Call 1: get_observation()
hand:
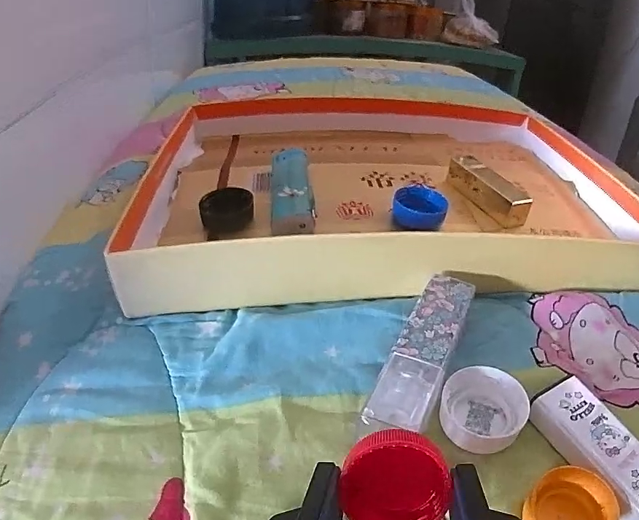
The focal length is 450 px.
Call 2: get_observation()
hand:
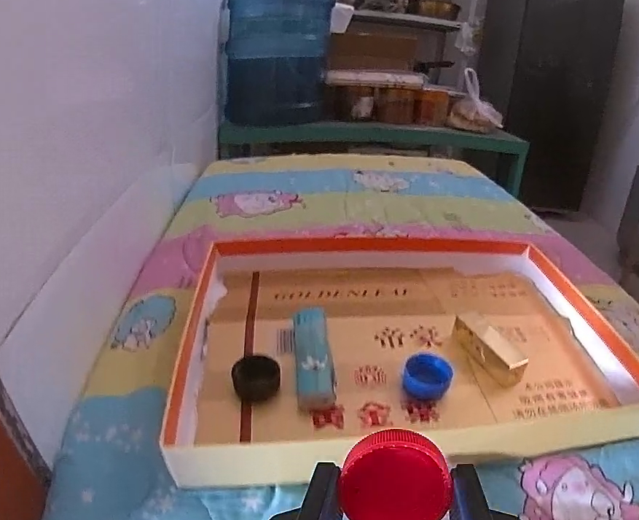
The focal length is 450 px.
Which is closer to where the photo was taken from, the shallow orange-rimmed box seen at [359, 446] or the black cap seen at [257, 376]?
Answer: the shallow orange-rimmed box
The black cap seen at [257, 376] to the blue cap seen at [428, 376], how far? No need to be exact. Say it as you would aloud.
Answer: one hundred seven millimetres
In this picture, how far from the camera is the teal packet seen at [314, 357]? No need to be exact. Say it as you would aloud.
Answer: two hundred seventy-four millimetres
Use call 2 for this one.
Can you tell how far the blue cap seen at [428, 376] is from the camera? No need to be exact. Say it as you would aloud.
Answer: two hundred seventy-two millimetres
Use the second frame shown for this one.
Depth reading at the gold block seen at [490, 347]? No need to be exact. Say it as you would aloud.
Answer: two hundred seventy-seven millimetres
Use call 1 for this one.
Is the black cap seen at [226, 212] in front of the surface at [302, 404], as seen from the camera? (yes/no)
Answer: no
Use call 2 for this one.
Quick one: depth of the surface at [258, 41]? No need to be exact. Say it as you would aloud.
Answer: one thousand twenty-five millimetres
